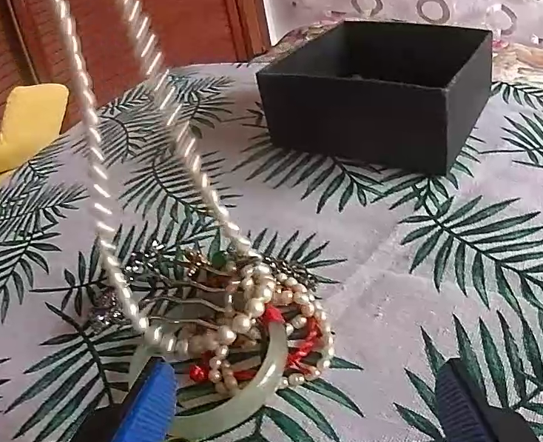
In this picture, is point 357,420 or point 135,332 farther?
point 135,332

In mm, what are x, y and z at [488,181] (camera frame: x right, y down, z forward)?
(125, -24, 243)

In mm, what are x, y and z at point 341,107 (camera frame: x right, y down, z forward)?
(41, -68, 265)

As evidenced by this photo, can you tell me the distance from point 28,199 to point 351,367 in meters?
0.316

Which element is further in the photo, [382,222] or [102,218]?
[102,218]

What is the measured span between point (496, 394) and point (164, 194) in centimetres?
23.9

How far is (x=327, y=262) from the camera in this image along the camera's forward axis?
0.722ft

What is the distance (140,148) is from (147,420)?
31.4cm

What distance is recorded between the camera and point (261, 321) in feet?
0.591

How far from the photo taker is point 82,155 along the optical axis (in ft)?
1.301

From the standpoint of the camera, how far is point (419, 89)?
22.7 cm

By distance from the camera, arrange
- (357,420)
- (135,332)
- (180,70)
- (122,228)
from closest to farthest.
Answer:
1. (357,420)
2. (135,332)
3. (122,228)
4. (180,70)

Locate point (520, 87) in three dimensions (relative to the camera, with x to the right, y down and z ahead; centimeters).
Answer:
(20.7, -11.6, 33.1)

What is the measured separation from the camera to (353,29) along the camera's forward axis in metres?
0.355

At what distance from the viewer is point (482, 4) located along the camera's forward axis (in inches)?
68.24

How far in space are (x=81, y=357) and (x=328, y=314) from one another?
0.402 ft

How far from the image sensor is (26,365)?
0.676ft

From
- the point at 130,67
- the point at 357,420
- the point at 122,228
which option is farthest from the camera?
the point at 130,67

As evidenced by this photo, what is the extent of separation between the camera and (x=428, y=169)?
25.6cm

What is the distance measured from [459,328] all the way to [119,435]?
5.58 inches

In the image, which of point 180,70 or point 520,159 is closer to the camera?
point 520,159

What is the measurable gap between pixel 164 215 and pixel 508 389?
0.720 feet

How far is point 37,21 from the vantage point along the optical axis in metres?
0.825
